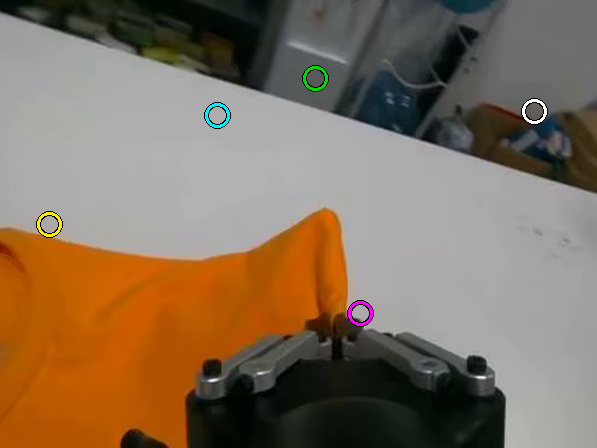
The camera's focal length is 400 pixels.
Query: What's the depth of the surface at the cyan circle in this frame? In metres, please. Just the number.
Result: 0.507
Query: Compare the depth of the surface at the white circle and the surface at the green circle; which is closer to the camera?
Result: surface at the green circle
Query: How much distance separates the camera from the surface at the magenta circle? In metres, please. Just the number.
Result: 0.385
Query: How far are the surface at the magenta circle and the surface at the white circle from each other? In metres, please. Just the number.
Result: 2.222
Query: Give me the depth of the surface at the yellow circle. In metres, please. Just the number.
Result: 0.341
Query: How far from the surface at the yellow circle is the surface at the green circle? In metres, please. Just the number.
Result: 1.403
